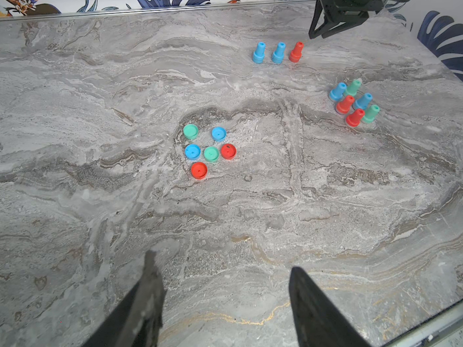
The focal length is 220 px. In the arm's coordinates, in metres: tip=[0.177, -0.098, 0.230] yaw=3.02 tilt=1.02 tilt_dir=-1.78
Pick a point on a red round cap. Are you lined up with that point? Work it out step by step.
Red round cap: at (198, 168)
Going straight down, the gripper lands at: (202, 292)
Offset right in the image ≈ -0.015 m
Offset up in the image ≈ 0.164 m
Image right, in the arm's axes = (cos(yaw), sin(yaw)) = (cos(3.02), sin(3.02)) = (-0.993, 0.121)
Image up, in the arm's axes = (-sin(yaw), cos(yaw)) = (-0.121, -0.993)
Move = offset right * image right + offset up * image up = -0.015 * (-0.993, 0.121) + 0.164 * (-0.121, -0.993) = (-0.005, -0.165) m
Goal = tip + move = (0.177, -0.098) + (-0.005, -0.165) = (0.172, -0.263) m
Length of the move = sqrt((-0.005)^2 + (-0.165)^2) = 0.165 m
Lined up (within 0.02 m)? 0.165 >= 0.02, so no
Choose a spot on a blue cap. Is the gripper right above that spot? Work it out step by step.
Blue cap: at (218, 133)
Going straight down, the gripper lands at: (202, 292)
Offset right in the image ≈ 0.016 m
Offset up in the image ≈ 0.232 m
Image right, in the arm's axes = (cos(yaw), sin(yaw)) = (cos(3.02), sin(3.02)) = (-0.993, 0.121)
Image up, in the arm's axes = (-sin(yaw), cos(yaw)) = (-0.121, -0.993)
Move = offset right * image right + offset up * image up = 0.016 * (-0.993, 0.121) + 0.232 * (-0.121, -0.993) = (-0.044, -0.228) m
Goal = tip + move = (0.177, -0.098) + (-0.044, -0.228) = (0.133, -0.326) m
Length of the move = sqrt((-0.044)^2 + (-0.228)^2) = 0.232 m
Lined up (within 0.02 m)? 0.232 >= 0.02, so no
